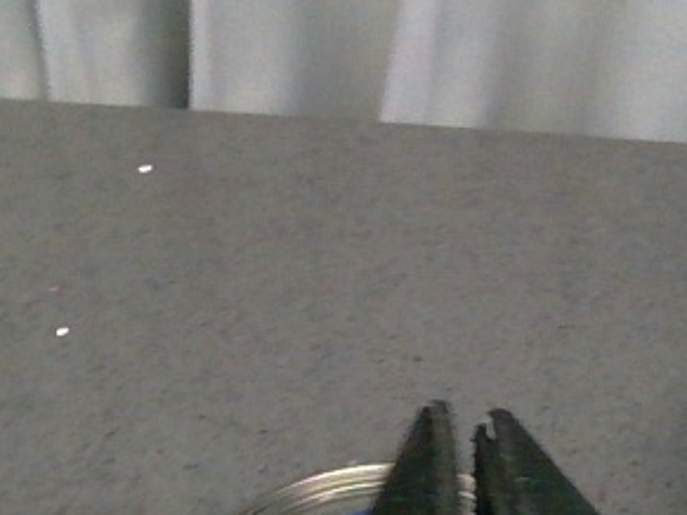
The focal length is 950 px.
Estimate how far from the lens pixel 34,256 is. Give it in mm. Approx. 508 millimeters.
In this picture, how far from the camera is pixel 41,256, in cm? Approx. 50.8 centimeters.
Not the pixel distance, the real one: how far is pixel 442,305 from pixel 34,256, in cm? Approx. 22.0 centimeters.
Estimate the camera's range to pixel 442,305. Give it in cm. Approx. 47.2 centimeters.
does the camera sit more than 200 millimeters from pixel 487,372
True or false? True.
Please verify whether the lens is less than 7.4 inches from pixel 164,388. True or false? False.
